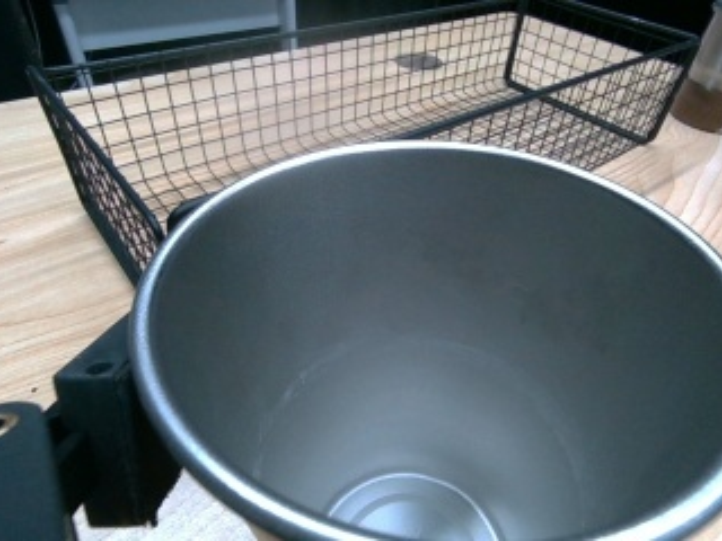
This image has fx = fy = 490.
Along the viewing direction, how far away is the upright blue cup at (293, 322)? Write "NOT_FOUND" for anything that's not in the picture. NOT_FOUND
